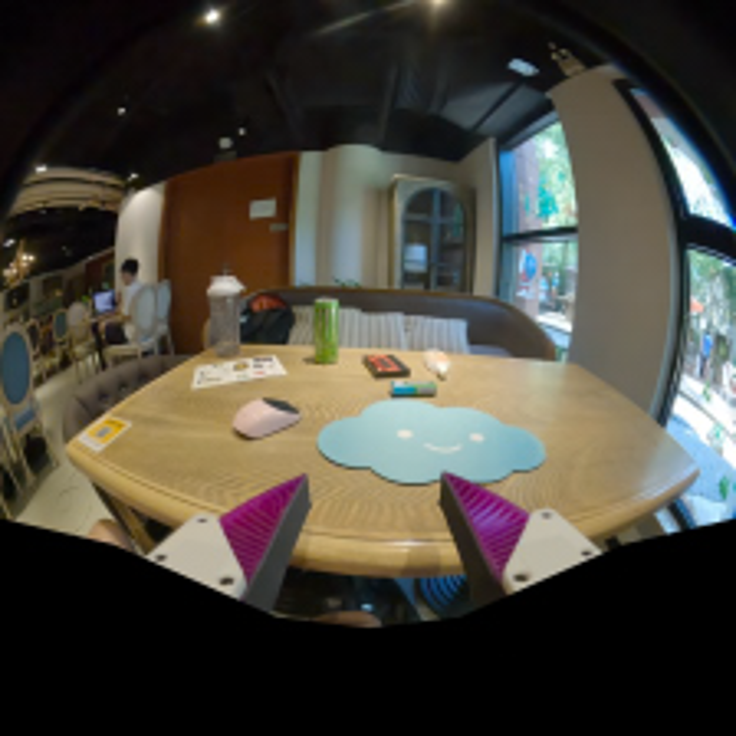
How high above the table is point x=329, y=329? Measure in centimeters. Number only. 8.5
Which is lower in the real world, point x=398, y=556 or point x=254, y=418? point x=398, y=556
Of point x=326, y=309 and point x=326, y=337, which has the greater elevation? point x=326, y=309
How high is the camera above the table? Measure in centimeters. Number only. 22.4
